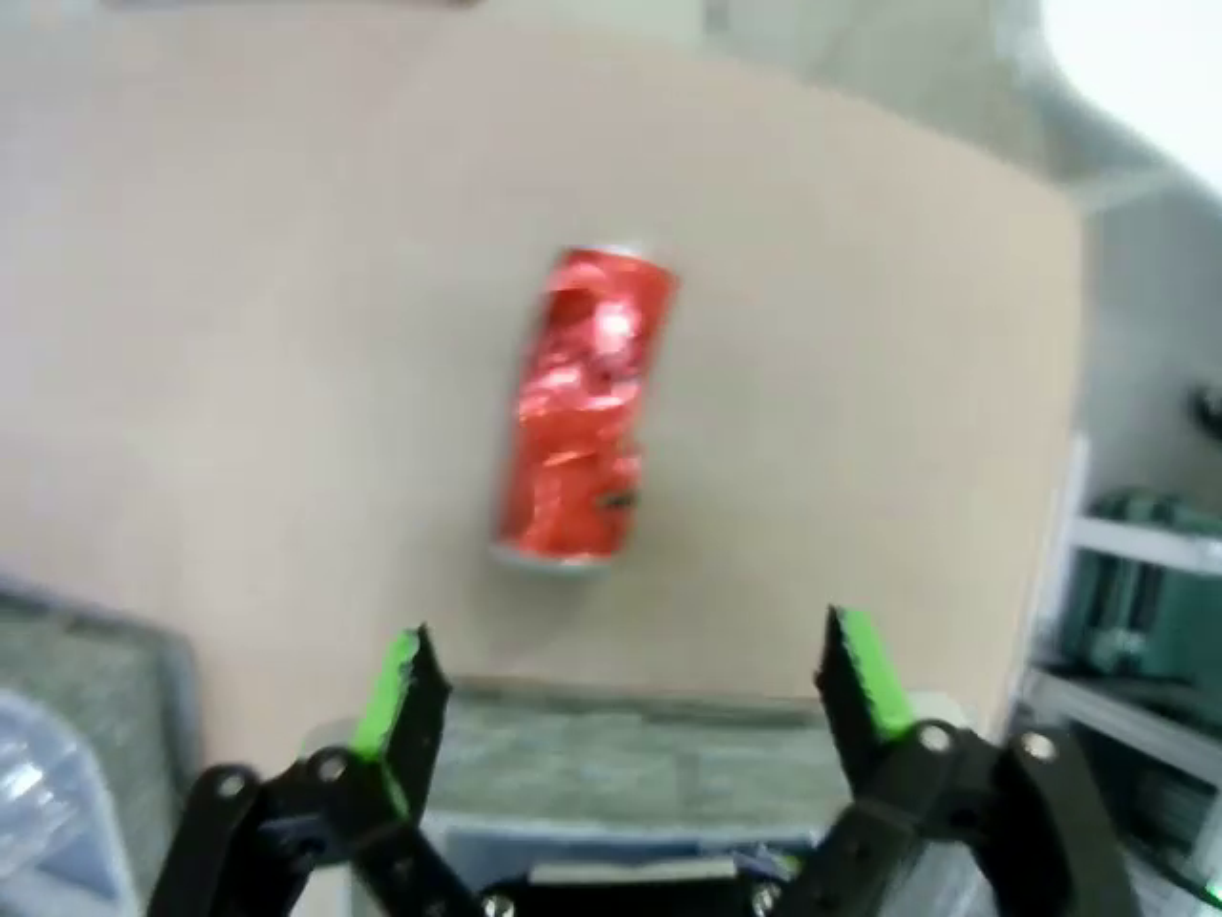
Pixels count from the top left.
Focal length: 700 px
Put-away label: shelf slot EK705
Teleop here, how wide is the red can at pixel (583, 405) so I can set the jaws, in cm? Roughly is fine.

roughly 5 cm

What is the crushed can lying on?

A beige, flat surface

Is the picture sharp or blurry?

Blurry

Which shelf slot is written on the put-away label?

EK705

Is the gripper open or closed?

The gripper is open, with its fingers spread wide apart.

